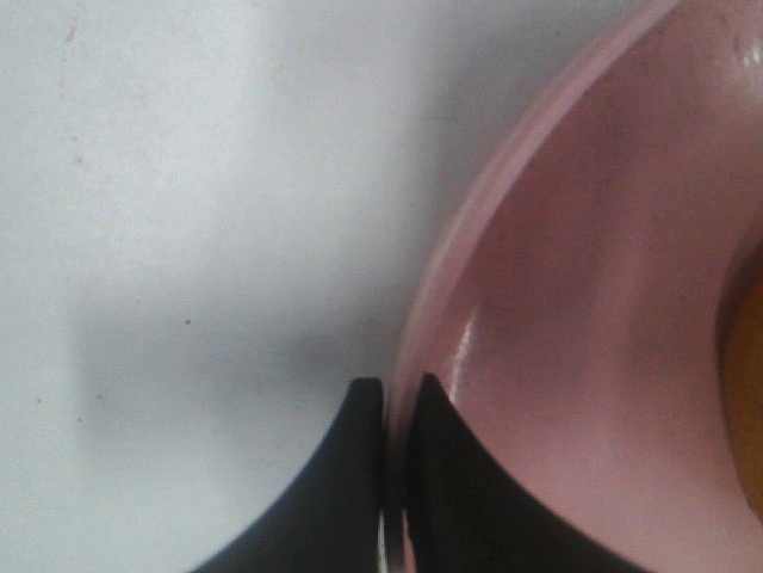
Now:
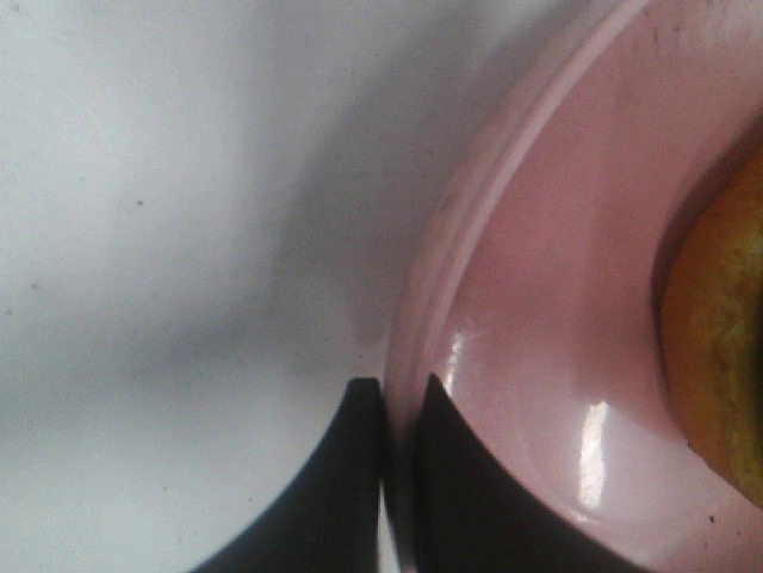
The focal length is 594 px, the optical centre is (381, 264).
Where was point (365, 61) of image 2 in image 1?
[381, 189]
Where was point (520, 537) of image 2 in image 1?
on the gripper
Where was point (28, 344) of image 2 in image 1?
[78, 453]
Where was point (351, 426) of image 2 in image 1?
on the gripper
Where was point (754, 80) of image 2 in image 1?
out of view
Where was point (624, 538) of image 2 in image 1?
out of view
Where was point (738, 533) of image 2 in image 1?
out of view
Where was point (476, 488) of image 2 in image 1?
on the gripper
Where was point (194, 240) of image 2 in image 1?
[224, 359]
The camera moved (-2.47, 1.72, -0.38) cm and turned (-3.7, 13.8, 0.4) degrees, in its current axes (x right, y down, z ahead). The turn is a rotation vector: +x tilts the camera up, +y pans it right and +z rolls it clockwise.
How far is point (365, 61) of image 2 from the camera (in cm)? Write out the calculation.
Same point in image 1: (381, 189)
Lens distortion: small
Without the rotation = (381, 189) rotated by (3.7, -13.8, -0.4) degrees = (234, 147)
Disparity in x = 234 − 365 = -131 px
Pixels from centre = 234 − 381 = -147 px
Depth = (focal length × move right − pixels from centre × move ahead) ÷ disparity = (594 × (-2.47) − (-147) × (-0.38)) ÷ (-131) = (-1467.18 − 55.86) ÷ (-131) = -1523.04 ÷ (-131) = 11.6 cm
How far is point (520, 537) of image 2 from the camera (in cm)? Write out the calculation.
Same point in image 1: it moves with the camera, so can't triangulate
Depth by eye ≈ 6.8 cm
